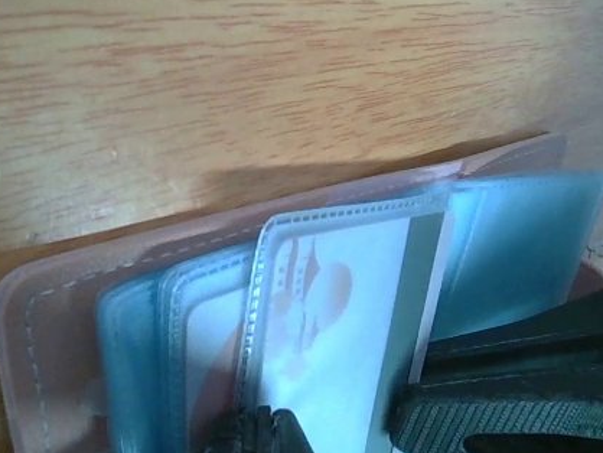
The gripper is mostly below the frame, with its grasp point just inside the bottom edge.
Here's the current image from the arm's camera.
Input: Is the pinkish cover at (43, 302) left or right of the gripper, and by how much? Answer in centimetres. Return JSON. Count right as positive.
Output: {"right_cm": -2.7}
